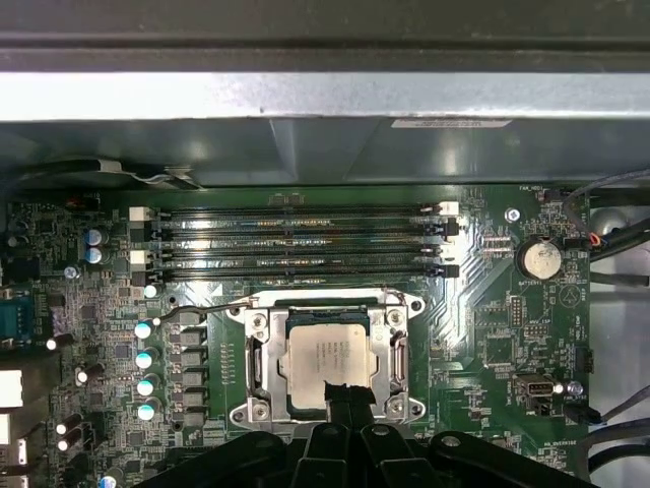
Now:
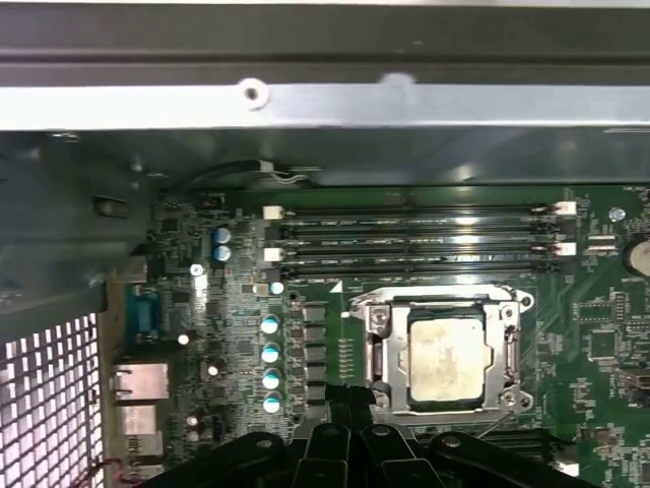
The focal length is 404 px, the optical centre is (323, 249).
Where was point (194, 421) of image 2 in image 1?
[63, 429]
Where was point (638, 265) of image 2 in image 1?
[532, 268]
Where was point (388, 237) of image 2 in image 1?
[269, 239]
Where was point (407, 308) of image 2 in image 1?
[286, 312]
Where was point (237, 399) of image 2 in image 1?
[115, 405]
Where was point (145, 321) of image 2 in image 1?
[13, 326]
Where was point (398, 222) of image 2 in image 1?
[279, 223]
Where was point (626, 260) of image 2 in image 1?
[521, 263]
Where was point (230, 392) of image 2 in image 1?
[107, 399]
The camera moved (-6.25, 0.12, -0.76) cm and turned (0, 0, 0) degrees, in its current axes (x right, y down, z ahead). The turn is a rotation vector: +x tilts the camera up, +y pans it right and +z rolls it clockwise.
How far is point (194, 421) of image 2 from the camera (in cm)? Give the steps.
Same point in image 1: (63, 429)
Lens distortion: small
With the camera's turn undone = (63, 429) rotated by (0, 0, 0) degrees = (63, 429)
Disparity in x = 63 − 194 = -131 px
Pixels from centre = 63 − 323 = -260 px
Depth = (focal length × move right − pixels from centre × move ahead) / disparity = (404 × (-6.25) − (-260) × (-0.76)) / (-131) = (-2525 − 197.6) / (-131) = -2722.6 / (-131) = 20.8 cm
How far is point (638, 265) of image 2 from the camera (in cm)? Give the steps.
Same point in image 1: (532, 268)
Lens distortion: small
With the camera's turn undone = (532, 268) rotated by (0, 0, 0) degrees = (532, 268)
Disparity in x = 532 − 638 = -106 px
Pixels from centre = 532 − 323 = 209 px
Depth = (focal length × move right − pixels from centre × move ahead) / disparity = (404 × (-6.25) − 209 × (-0.76)) / (-106) = (-2525 − (-158.84)) / (-106) = -2366.16 / (-106) = 22.3 cm
